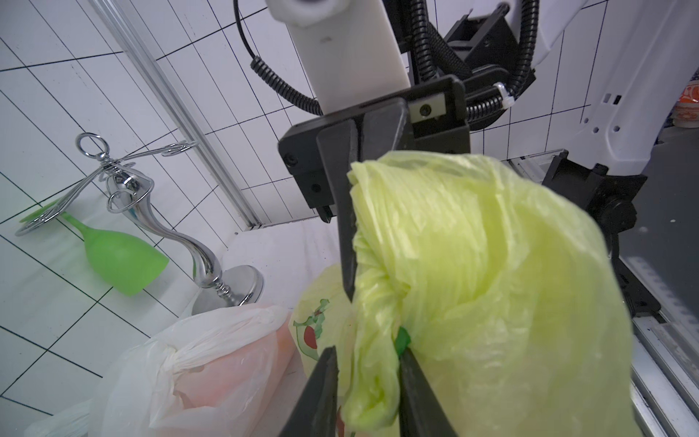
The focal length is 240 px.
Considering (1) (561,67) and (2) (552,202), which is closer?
(2) (552,202)

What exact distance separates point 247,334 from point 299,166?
0.907ft

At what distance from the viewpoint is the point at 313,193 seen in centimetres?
14.9

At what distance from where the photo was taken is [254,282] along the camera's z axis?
19.94 inches

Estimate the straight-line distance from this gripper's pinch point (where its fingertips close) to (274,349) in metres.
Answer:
0.275

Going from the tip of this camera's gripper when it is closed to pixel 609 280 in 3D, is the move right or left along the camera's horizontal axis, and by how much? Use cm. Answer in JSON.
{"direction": "right", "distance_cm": 7.3}

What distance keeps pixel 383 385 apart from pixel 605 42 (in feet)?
2.193

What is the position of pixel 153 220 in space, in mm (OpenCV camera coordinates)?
(-342, 2, 400)

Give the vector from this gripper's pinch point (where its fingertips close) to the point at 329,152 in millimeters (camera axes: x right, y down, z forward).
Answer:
(-14, -79, 14)

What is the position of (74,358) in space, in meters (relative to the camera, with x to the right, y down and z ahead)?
(-0.462, 0.207, 0.392)

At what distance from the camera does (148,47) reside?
53.2cm

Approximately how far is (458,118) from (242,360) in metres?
0.350

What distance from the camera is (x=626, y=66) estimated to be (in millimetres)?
243

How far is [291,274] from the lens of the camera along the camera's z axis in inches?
20.25

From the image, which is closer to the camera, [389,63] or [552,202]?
[552,202]

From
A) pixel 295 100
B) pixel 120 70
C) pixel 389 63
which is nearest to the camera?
pixel 389 63

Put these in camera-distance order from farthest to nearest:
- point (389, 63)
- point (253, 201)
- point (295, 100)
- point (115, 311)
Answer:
1. point (253, 201)
2. point (115, 311)
3. point (295, 100)
4. point (389, 63)

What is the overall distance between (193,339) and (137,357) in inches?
2.16

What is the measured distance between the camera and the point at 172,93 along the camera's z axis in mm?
575

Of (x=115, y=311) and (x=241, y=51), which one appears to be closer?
(x=115, y=311)

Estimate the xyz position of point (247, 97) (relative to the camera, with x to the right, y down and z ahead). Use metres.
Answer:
(-0.269, -0.268, 0.572)

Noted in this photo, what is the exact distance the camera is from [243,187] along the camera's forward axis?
28.59 inches

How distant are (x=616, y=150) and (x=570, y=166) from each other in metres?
0.043

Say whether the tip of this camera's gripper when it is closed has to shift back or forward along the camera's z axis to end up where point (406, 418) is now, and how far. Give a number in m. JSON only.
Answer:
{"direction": "back", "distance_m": 0.026}

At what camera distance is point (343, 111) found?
0.132 m

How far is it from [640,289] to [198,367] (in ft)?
1.835

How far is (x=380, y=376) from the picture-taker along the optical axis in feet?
0.236
